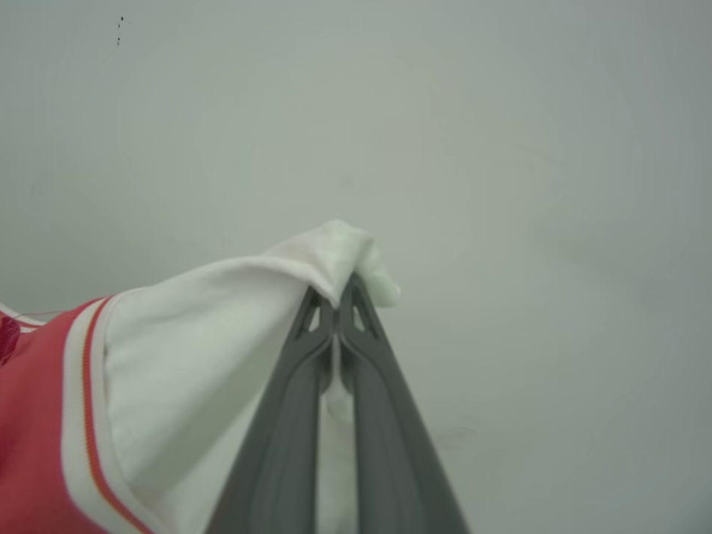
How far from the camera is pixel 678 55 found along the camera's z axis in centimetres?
34.9

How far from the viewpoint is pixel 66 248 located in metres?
0.524

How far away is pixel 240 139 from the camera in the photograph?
1.544 feet

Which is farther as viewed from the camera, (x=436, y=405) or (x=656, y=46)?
(x=436, y=405)

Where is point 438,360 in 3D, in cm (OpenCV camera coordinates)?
(12.6, 14.2, 56.2)

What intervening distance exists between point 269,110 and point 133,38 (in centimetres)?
19.8

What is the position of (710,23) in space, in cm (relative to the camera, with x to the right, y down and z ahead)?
(33.6, -23.0, 33.5)

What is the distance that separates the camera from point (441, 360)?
56.2 cm

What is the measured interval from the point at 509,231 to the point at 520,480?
1.472 ft

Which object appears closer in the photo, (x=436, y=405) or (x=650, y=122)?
(x=650, y=122)

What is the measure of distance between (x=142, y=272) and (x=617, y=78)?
642 millimetres

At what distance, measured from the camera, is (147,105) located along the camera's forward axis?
460 mm

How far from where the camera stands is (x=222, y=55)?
1.445 ft

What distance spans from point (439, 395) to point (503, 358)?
0.115m

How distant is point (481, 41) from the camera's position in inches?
14.92

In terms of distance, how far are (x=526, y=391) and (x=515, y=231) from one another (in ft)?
0.856

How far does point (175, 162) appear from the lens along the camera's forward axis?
0.482 meters

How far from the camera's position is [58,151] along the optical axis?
0.480 meters

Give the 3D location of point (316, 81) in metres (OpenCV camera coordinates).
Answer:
(-0.049, -0.232, 0.446)

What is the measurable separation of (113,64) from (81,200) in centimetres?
19.6

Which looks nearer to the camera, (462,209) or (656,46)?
(656,46)
